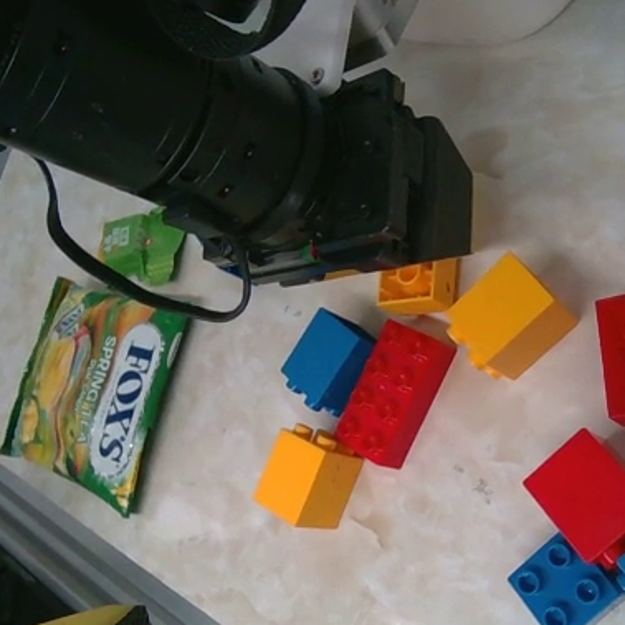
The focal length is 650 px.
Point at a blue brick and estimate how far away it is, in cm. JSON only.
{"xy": [564, 591], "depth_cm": 24.1}
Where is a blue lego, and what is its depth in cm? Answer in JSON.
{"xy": [323, 369], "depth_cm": 31.0}
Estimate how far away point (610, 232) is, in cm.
28.2
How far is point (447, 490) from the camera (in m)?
0.298
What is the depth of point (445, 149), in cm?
25.6
